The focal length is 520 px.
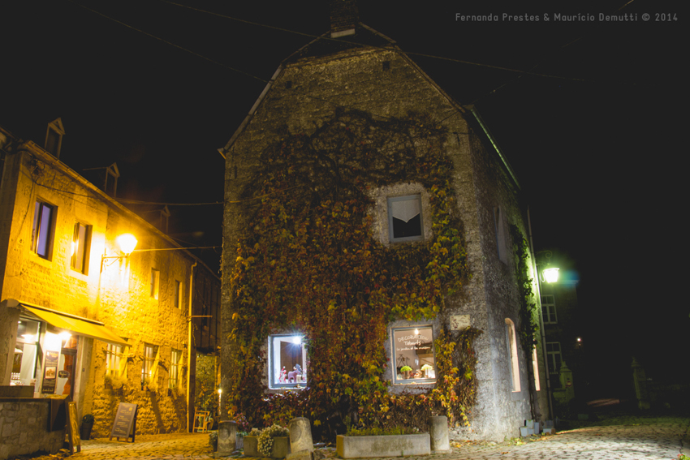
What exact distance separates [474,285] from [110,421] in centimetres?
1106

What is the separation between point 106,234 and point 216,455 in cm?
851

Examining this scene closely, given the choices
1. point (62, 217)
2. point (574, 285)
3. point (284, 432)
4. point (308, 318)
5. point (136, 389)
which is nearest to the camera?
point (284, 432)

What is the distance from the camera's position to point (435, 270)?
1105cm

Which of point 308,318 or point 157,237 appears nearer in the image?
point 308,318

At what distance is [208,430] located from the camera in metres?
19.4

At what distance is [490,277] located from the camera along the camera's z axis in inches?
453

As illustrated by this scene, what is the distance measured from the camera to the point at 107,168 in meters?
15.6

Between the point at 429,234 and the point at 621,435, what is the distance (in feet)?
20.1

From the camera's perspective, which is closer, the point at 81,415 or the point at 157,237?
the point at 81,415

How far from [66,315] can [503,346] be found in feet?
34.4

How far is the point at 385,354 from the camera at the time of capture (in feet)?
35.6

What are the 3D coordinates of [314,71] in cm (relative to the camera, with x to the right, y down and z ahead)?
(-77, -399, 1312)

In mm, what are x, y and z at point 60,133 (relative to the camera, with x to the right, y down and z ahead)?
(-7223, -2452, 13219)

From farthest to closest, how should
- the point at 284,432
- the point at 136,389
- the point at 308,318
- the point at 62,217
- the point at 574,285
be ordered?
the point at 574,285, the point at 136,389, the point at 62,217, the point at 308,318, the point at 284,432

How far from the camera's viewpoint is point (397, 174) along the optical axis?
11906 millimetres

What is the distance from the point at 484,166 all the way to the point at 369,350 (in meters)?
5.30

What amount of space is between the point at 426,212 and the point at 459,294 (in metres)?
1.93

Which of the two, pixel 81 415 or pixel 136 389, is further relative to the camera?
pixel 136 389

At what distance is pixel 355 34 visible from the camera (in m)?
13.0

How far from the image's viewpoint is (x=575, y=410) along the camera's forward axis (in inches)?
800

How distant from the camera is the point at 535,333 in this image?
15352 mm

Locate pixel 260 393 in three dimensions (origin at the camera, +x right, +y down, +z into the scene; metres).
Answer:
(-1.84, 3.56, 11.31)
